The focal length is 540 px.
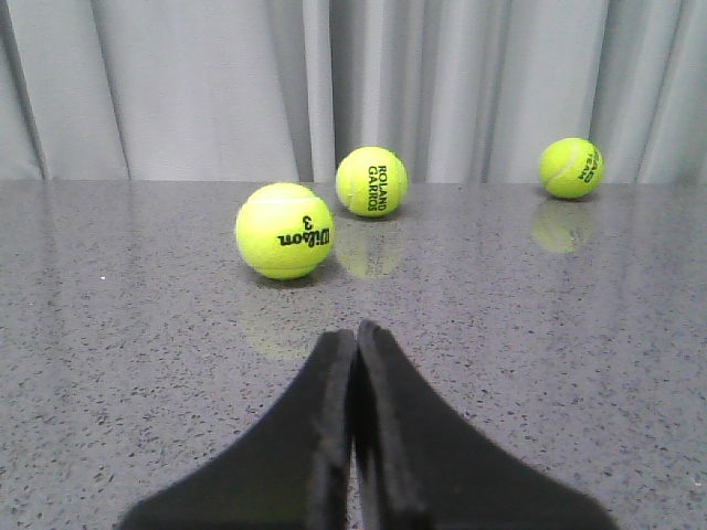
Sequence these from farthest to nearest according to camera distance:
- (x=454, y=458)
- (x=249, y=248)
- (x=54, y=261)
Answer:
(x=54, y=261)
(x=249, y=248)
(x=454, y=458)

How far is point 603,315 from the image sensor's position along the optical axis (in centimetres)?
34.2

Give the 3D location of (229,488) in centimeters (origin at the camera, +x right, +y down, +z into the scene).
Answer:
(-1.4, 2.8, 6.2)

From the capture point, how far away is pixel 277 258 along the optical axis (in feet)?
1.15

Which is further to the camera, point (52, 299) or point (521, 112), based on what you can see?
point (521, 112)

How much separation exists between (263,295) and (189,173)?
32.3 cm

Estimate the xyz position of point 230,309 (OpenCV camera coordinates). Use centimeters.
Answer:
(-7.7, 4.3, 33.8)

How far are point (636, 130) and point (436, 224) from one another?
32.3cm

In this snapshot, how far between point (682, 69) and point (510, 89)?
0.631 ft

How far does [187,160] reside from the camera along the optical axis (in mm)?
624

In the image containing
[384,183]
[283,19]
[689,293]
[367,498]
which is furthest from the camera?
[283,19]

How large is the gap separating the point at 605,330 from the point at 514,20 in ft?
1.38

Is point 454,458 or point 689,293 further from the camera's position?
point 689,293

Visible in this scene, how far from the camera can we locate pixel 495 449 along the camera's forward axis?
7.1cm

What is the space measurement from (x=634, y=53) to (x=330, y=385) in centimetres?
66.7

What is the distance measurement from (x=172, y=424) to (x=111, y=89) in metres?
0.47

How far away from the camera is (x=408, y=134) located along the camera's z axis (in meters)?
0.65

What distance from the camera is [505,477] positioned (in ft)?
0.21

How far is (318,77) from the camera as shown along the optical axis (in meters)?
0.59

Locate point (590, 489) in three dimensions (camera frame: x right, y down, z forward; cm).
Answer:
(9.0, 9.5, 20.8)

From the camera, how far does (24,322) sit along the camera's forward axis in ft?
1.04

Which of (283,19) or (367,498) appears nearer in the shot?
(367,498)

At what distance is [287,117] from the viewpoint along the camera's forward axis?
62.2 cm
